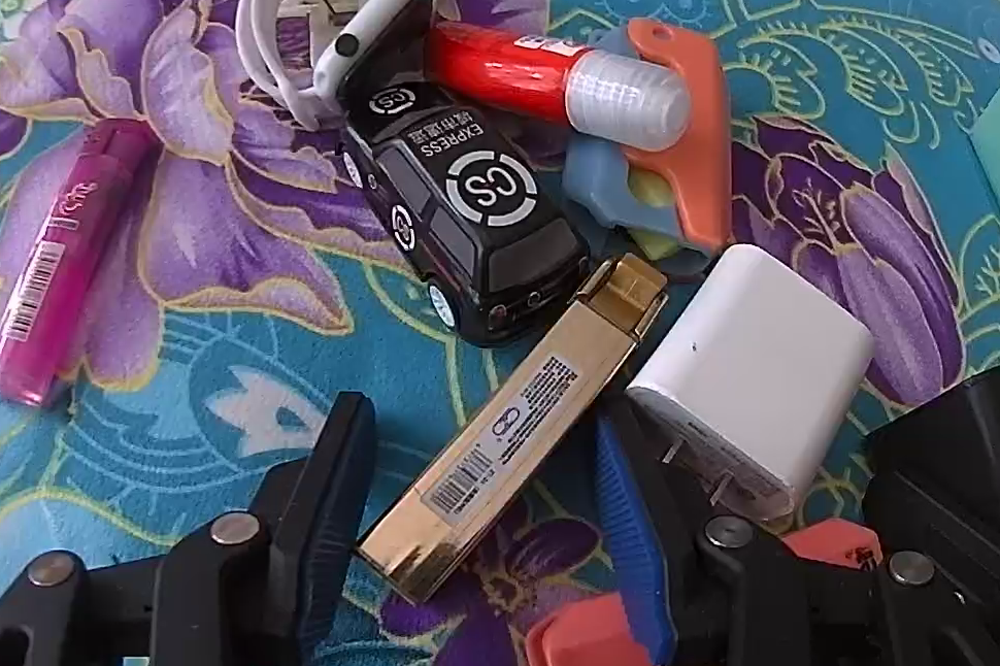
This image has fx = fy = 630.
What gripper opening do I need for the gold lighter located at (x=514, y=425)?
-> 1.4cm
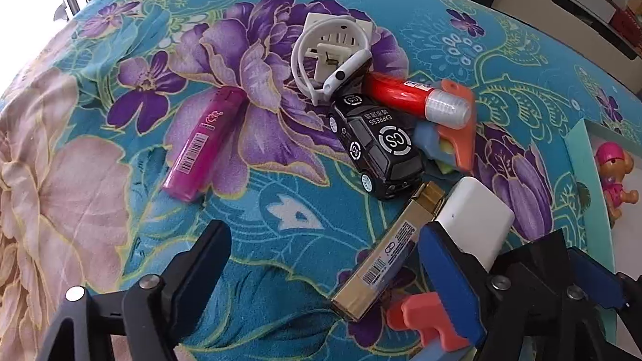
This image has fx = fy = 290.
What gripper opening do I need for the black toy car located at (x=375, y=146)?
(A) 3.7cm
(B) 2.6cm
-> A
